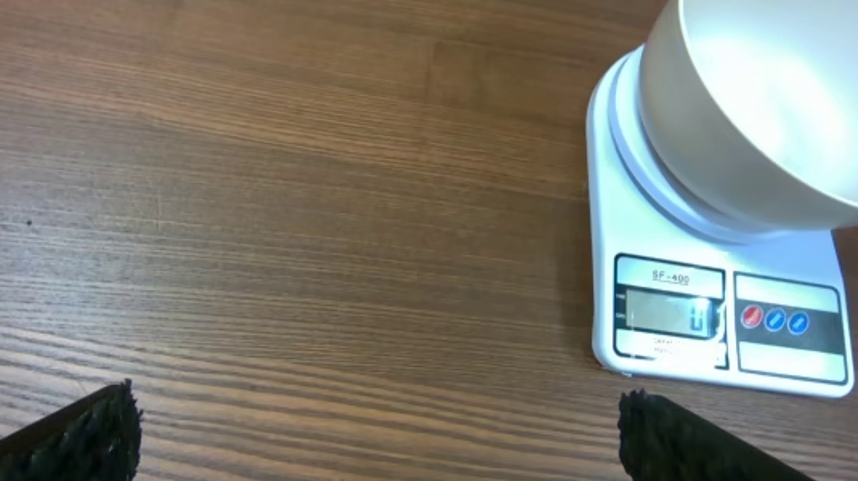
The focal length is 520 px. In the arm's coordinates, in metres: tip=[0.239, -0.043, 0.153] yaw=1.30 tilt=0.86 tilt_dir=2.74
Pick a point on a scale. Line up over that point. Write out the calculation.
Scale: pixel (720, 307)
Where the gripper would land: (340, 437)
Offset right in the image ~ 0.205 m
Offset up in the image ~ 0.067 m
Image right, in the arm's axes = (cos(yaw), sin(yaw)) = (cos(1.30), sin(1.30)) = (0.267, 0.964)
Image up, in the arm's axes = (-sin(yaw), cos(yaw)) = (-0.964, 0.267)
Move = offset right * image right + offset up * image up = 0.205 * (0.267, 0.964) + 0.067 * (-0.964, 0.267) = (-0.010, 0.216) m
New position = tip + move = (0.239, -0.043) + (-0.010, 0.216) = (0.229, 0.173) m
Length of the move = sqrt((-0.010)**2 + 0.216**2) = 0.216 m
Lined up to begin with (within 0.02 m)? 0.216 >= 0.02, so no
